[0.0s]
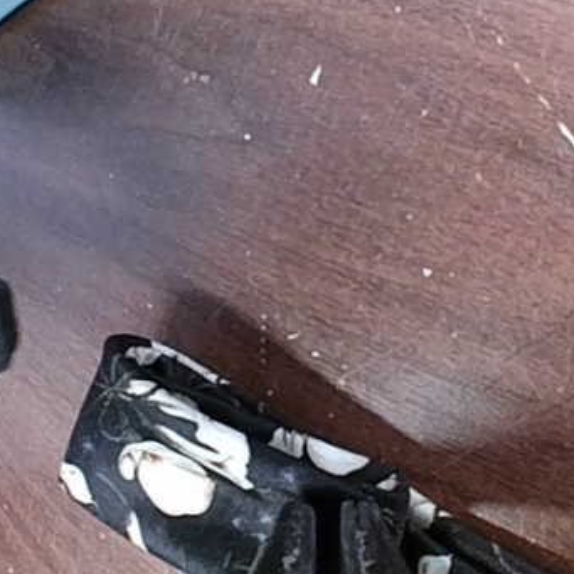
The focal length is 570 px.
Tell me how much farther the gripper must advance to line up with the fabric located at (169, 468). Around 0.009 metres.
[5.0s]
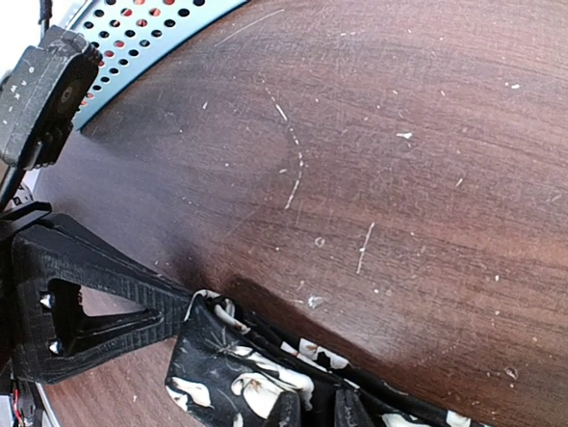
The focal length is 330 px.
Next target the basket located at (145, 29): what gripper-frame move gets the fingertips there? 0.126 metres left, then 0.148 metres up, then 0.171 metres forward.
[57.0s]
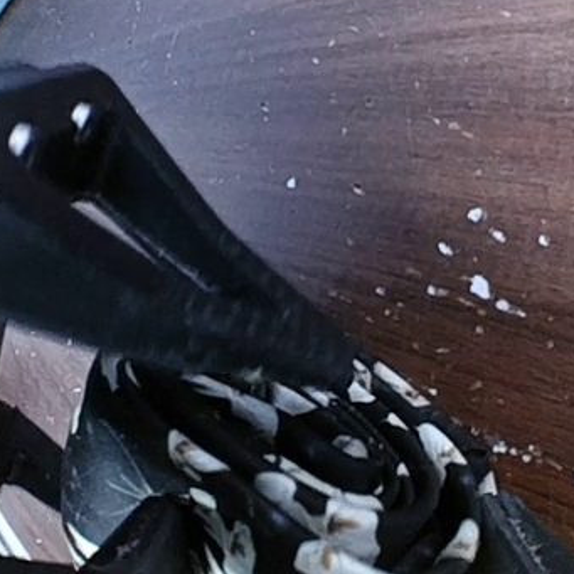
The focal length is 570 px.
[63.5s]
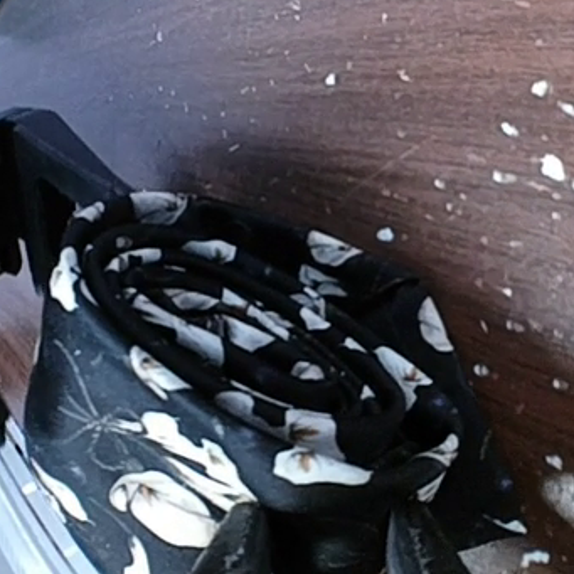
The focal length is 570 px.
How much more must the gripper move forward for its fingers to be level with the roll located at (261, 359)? Around 0.017 metres.
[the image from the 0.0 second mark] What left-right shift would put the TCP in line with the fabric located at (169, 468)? 0.030 metres left.
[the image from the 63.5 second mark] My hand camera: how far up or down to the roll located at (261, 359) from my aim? 0.026 metres up.
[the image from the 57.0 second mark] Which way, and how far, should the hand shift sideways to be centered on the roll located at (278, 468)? 0.008 metres left.
